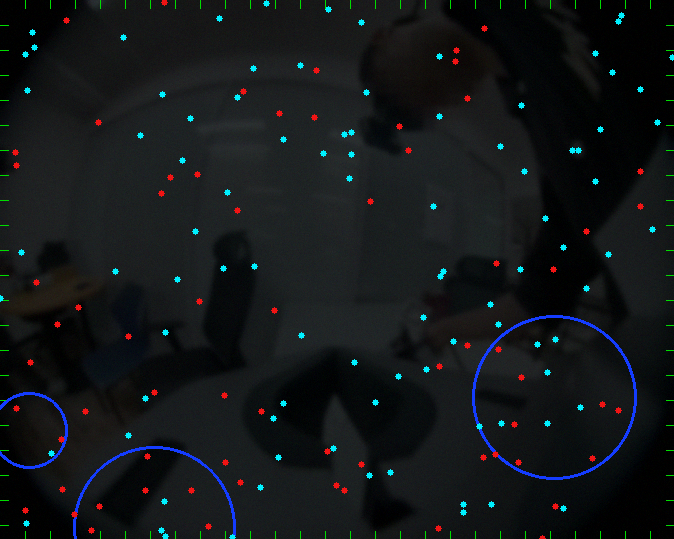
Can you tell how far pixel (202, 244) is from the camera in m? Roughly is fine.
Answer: 0.81
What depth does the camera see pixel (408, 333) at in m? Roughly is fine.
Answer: 0.36
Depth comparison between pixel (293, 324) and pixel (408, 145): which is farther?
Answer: pixel (408, 145)
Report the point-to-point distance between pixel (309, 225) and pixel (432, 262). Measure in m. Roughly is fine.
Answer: 0.98
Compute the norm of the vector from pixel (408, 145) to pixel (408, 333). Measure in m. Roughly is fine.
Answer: 1.33
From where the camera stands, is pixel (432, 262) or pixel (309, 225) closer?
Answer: pixel (309, 225)
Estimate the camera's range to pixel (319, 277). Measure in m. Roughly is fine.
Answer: 0.99
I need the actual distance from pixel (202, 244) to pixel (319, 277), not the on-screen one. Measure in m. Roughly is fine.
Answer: 0.77
